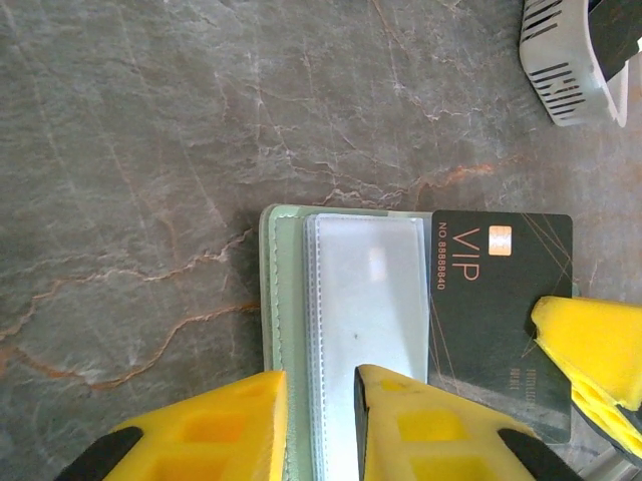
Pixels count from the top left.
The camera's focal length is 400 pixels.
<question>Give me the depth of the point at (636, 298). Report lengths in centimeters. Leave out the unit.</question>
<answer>46.8</answer>
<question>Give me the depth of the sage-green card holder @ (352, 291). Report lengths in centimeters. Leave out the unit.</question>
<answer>12.1</answer>
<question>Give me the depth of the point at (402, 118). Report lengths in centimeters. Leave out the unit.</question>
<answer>16.6</answer>
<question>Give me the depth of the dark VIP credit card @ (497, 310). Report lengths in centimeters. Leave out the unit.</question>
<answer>14.5</answer>
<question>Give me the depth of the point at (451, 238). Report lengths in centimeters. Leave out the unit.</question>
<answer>14.5</answer>
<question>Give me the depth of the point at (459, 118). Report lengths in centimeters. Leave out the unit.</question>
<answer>20.0</answer>
